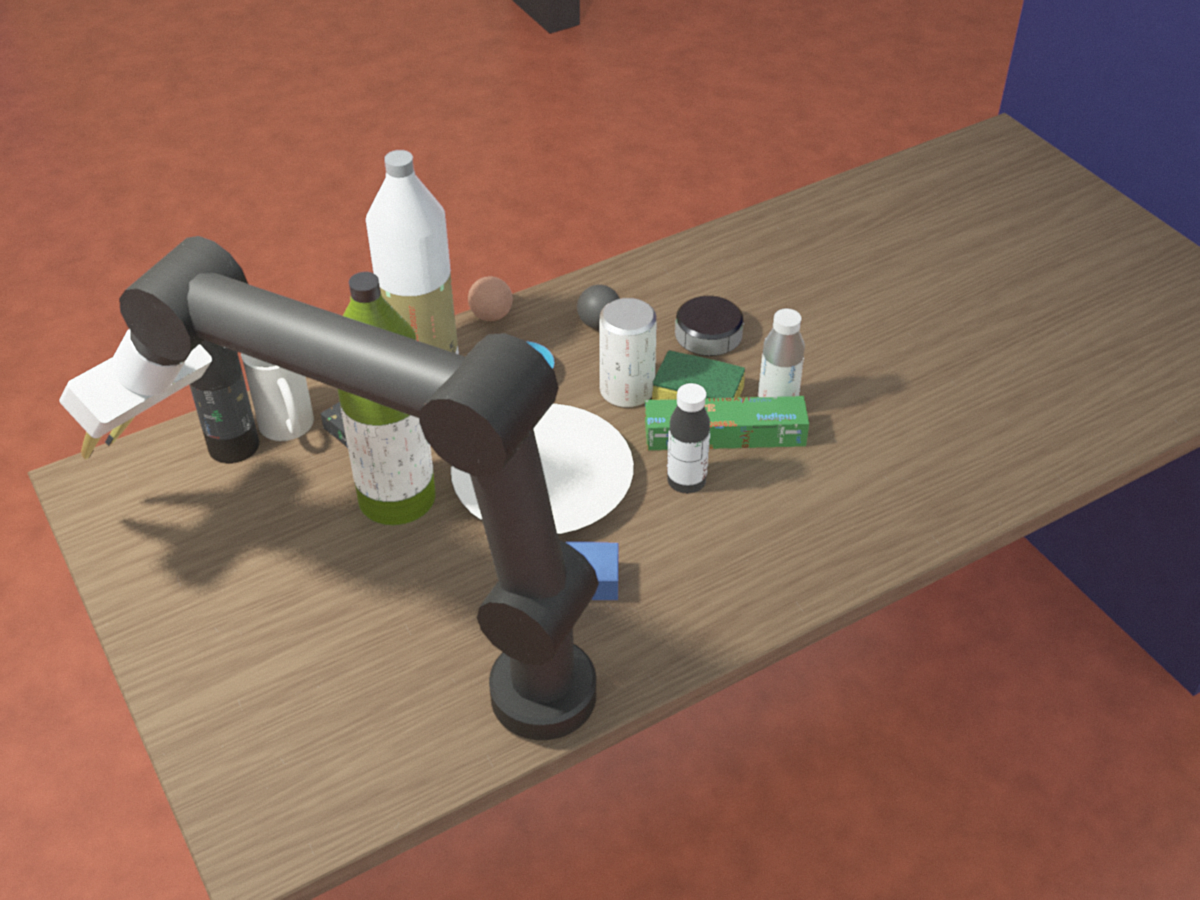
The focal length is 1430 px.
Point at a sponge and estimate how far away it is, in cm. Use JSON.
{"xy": [699, 373], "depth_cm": 172.1}
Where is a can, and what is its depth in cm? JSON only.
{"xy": [627, 352], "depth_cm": 165.9}
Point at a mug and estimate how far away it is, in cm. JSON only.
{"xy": [278, 400], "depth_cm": 164.3}
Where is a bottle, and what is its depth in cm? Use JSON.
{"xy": [688, 441], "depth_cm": 156.7}
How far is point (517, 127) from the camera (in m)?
3.47
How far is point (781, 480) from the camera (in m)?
1.64
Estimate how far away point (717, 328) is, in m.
1.78
